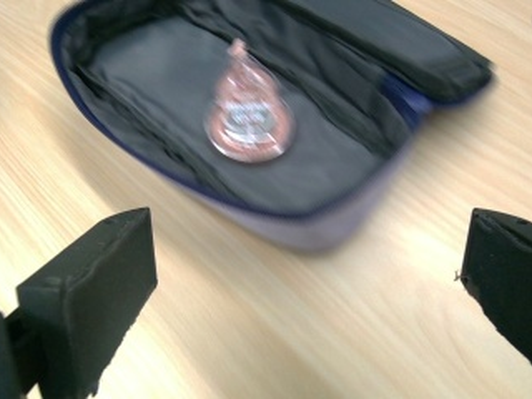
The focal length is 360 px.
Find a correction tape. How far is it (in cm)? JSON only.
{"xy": [250, 120], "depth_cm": 22.9}
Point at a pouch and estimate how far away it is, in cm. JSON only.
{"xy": [366, 67], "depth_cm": 21.0}
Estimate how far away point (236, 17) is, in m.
0.262
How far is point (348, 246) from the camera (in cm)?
19.8
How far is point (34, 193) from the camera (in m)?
0.213
